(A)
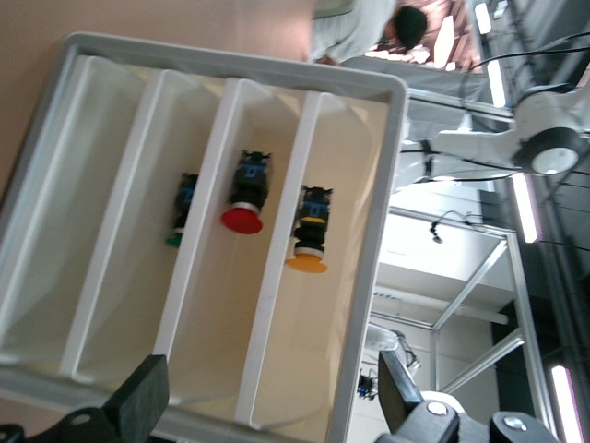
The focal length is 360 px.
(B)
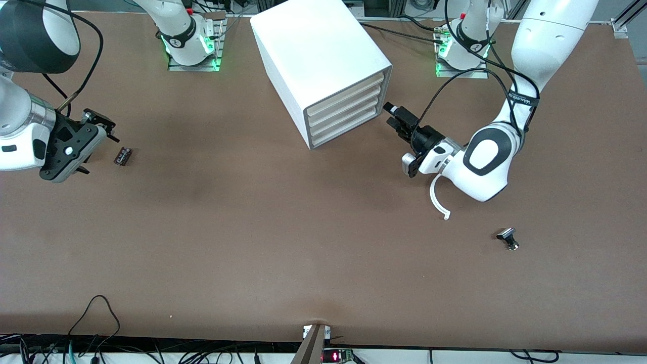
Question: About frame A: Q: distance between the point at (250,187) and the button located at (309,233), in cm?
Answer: 7

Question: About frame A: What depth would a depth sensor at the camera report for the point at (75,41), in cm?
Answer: 29

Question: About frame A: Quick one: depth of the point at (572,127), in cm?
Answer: 65

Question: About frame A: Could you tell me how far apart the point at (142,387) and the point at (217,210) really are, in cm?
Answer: 19

